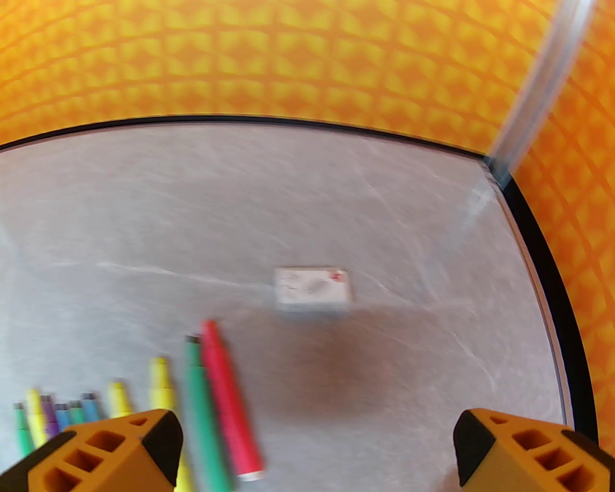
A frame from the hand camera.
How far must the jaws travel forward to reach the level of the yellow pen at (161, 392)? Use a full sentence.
Counting only the direction the gripper points, the yellow pen at (161, 392) is ahead of the jaw tips by 7.5 cm.
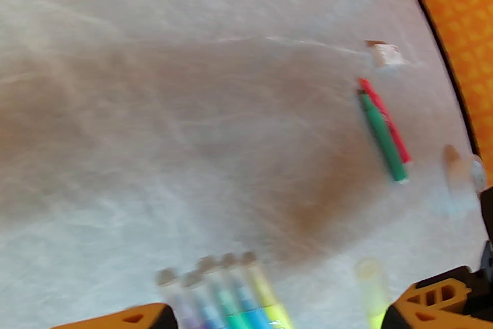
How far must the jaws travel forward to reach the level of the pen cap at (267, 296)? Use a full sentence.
Counting only the direction the gripper points, the pen cap at (267, 296) is ahead of the jaw tips by 10.3 cm.
